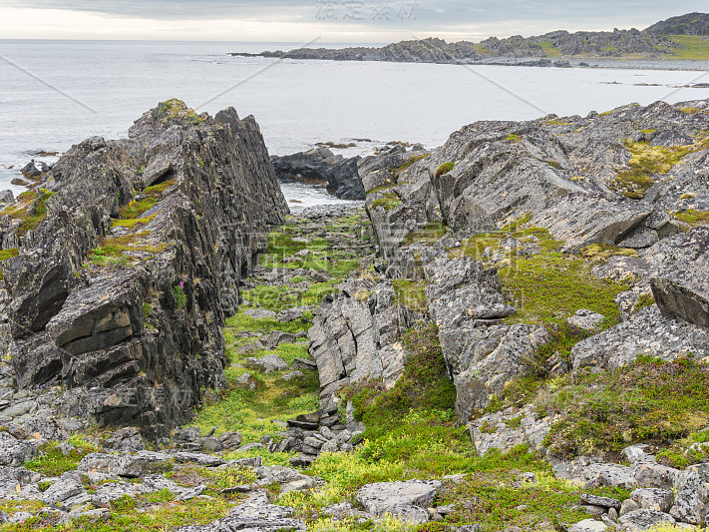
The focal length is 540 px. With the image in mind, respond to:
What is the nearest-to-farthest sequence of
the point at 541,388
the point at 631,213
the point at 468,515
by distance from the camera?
the point at 468,515 < the point at 541,388 < the point at 631,213

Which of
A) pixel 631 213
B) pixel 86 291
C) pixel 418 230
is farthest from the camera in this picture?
pixel 418 230

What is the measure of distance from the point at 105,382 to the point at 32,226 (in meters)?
21.6

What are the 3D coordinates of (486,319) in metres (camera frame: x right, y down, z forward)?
(5.69, 2.33, 23.03)

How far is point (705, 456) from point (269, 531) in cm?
1021

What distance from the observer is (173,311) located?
29743mm

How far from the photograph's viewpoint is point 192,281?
3560 centimetres

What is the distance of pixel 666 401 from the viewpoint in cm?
1494

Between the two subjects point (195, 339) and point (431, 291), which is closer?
point (431, 291)

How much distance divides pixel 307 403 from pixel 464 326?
12172 mm

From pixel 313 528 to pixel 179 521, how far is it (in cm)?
352

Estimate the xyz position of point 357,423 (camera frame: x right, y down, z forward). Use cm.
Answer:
(14, 706, 2403)

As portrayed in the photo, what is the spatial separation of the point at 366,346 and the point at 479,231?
15264mm

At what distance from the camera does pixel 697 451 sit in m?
12.3

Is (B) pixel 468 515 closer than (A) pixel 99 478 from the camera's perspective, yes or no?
Yes

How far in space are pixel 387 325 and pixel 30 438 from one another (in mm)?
16819

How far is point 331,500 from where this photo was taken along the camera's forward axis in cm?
1460

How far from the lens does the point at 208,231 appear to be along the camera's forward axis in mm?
45929

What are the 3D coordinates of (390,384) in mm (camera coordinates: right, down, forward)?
(1679, 5530, 24952)

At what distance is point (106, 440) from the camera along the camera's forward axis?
21.6 metres

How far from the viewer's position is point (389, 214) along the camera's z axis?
5618 cm

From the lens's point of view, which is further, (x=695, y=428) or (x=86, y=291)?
(x=86, y=291)

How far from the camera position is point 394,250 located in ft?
165
